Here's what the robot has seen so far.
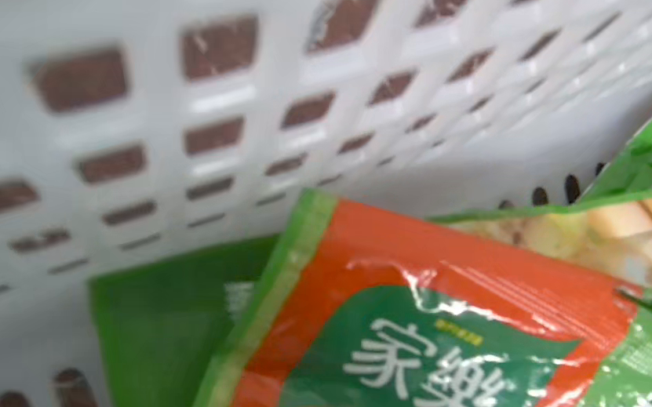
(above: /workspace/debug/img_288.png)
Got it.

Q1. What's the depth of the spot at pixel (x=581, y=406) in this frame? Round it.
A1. approx. 8 centimetres

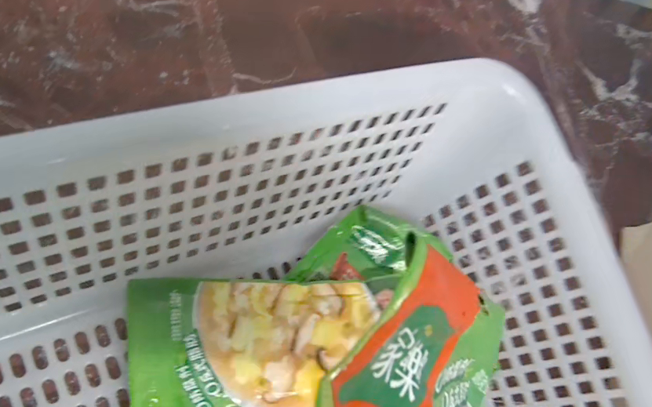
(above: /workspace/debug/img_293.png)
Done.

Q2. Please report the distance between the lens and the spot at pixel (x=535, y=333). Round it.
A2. approx. 29 centimetres

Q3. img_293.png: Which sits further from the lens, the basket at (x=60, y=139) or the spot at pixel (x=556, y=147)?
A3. the spot at pixel (x=556, y=147)

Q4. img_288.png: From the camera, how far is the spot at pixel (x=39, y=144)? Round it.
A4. approx. 6 centimetres

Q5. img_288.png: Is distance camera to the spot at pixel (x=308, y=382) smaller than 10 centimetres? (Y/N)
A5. Y

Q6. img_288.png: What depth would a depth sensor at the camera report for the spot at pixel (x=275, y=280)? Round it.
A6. approx. 8 centimetres

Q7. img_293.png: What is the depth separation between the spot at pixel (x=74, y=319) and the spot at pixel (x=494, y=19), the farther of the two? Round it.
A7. approx. 21 centimetres

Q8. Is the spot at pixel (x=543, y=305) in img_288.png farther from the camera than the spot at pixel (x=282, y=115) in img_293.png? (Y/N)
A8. N

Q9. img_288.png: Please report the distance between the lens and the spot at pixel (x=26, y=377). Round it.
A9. approx. 9 centimetres

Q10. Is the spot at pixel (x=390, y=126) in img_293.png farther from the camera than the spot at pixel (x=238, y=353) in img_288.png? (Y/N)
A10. Y

